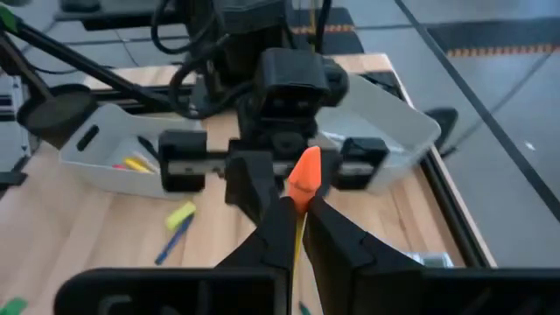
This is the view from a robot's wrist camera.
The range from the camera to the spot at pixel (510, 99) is 1.94 m.
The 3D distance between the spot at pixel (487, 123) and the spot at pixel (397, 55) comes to 0.92 m.
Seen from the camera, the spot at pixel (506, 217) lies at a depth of 1.36 m.
